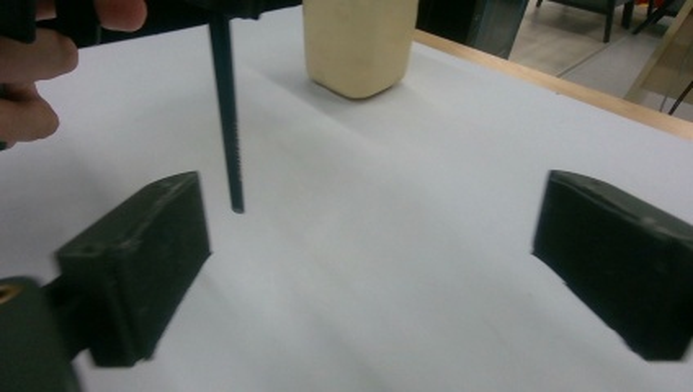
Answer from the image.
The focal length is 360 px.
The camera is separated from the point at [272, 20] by 50.4 cm.
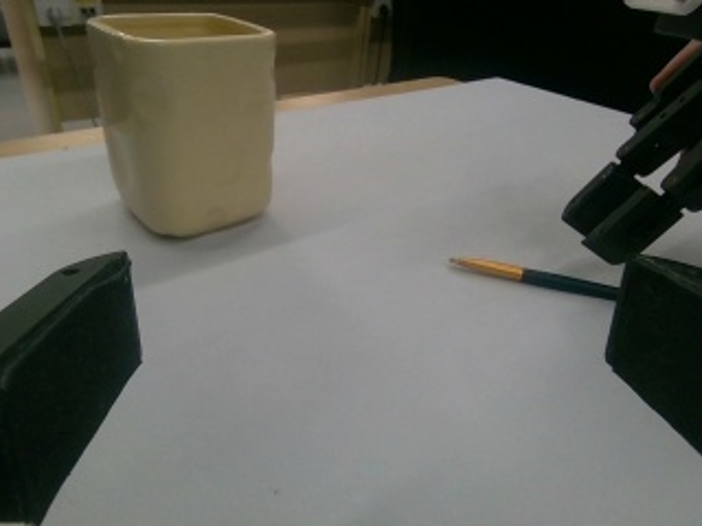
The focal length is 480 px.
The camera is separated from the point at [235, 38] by 23.3 cm.
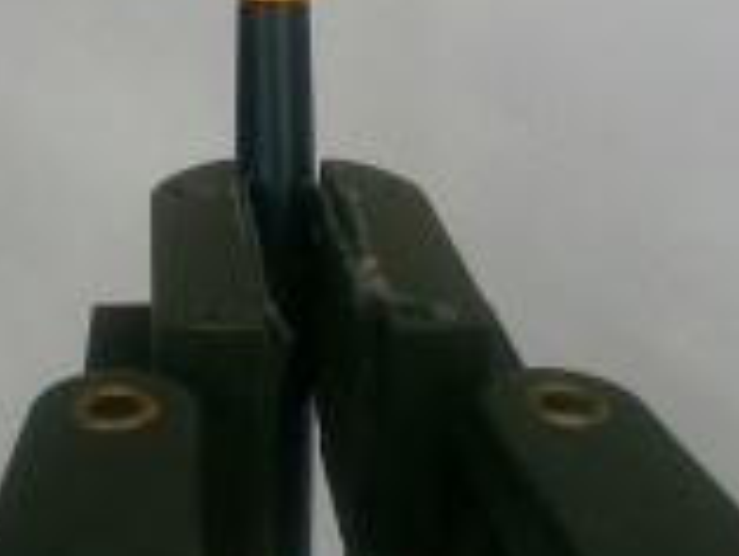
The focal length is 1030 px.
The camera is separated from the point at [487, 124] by 20.0 cm.
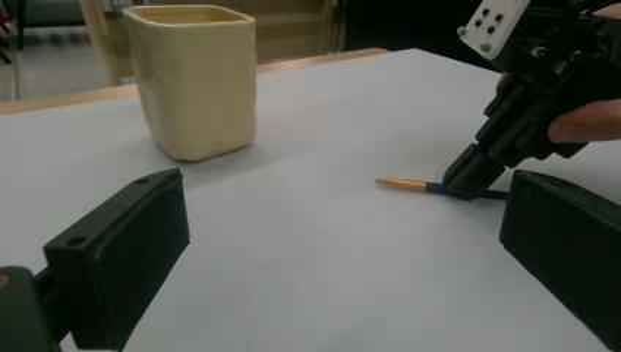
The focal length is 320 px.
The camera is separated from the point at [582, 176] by 30.7 cm.
